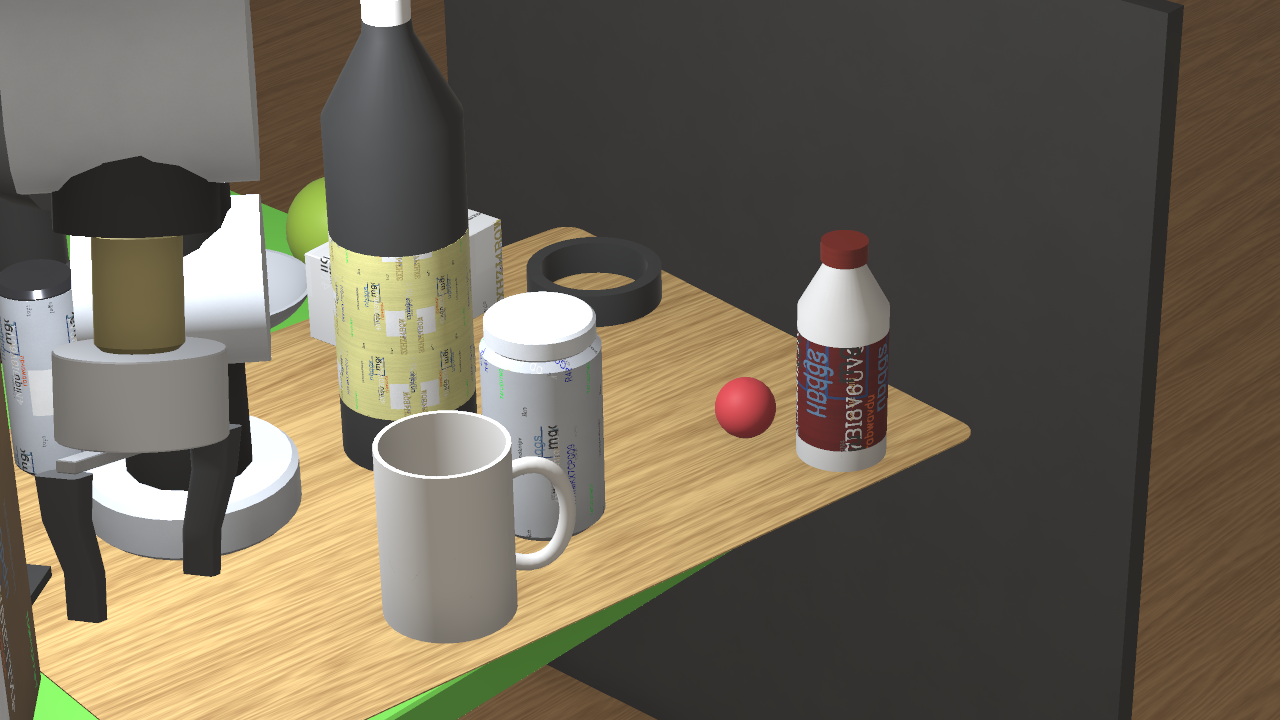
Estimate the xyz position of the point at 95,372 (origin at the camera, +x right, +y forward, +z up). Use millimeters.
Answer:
(-252, 1408, -6)

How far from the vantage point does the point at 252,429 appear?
6.328 feet

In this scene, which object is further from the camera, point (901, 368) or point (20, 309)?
point (901, 368)

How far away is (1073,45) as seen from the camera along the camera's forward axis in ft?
7.091

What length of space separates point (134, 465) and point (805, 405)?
16.61 inches

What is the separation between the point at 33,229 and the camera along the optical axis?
6.775 feet

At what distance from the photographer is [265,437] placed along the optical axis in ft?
6.297

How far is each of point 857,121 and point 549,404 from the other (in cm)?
59.3

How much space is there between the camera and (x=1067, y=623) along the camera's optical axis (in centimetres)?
237.0

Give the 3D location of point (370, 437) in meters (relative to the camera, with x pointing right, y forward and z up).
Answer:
(-0.172, 1.938, -0.049)

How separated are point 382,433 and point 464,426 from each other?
0.170 feet

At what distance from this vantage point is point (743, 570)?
8.550 feet

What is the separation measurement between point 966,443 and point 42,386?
783 millimetres

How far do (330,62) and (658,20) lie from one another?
5.846ft

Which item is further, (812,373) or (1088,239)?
(1088,239)

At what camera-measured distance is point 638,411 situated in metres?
2.014

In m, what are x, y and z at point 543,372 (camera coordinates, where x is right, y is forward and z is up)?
(-0.057, 1.809, -0.007)

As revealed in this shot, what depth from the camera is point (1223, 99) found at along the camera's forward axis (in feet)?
13.115

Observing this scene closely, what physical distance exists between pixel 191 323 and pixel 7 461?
6.98 inches

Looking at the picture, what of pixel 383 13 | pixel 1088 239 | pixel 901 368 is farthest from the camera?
pixel 901 368

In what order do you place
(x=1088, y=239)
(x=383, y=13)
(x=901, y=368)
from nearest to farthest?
(x=383, y=13) → (x=1088, y=239) → (x=901, y=368)

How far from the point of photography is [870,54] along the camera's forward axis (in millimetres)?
2294

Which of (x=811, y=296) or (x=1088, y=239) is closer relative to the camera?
(x=811, y=296)
